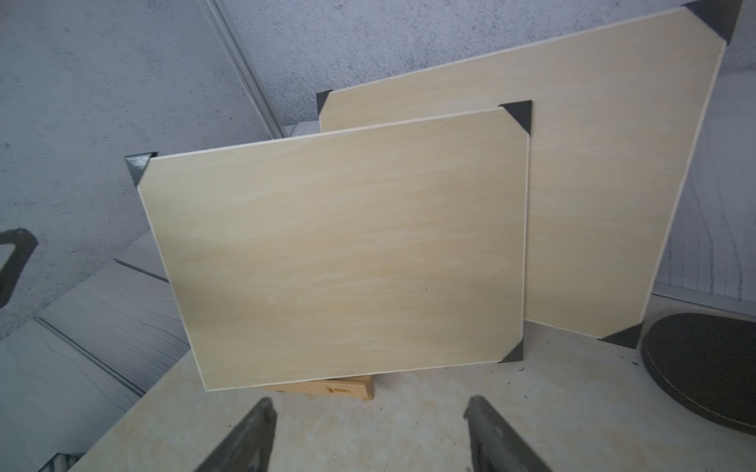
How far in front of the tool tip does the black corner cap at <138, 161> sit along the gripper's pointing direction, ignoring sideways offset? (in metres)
0.233

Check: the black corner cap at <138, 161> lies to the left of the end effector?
Yes

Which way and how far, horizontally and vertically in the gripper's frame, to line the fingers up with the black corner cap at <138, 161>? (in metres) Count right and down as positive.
-0.260, -0.040

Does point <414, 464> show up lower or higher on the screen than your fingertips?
Lower

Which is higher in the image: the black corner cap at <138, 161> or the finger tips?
The black corner cap at <138, 161>

